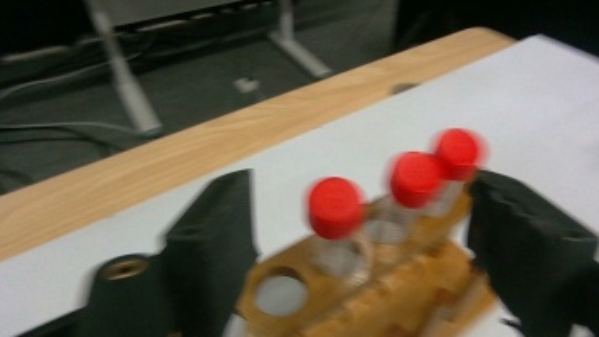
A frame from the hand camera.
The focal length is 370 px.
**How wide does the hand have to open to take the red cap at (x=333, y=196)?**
18 mm

